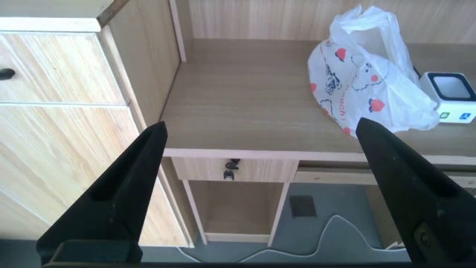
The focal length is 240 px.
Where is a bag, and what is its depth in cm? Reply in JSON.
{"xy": [368, 71], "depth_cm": 42.5}
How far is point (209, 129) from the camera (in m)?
0.521
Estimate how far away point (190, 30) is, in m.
0.690
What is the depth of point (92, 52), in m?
0.337
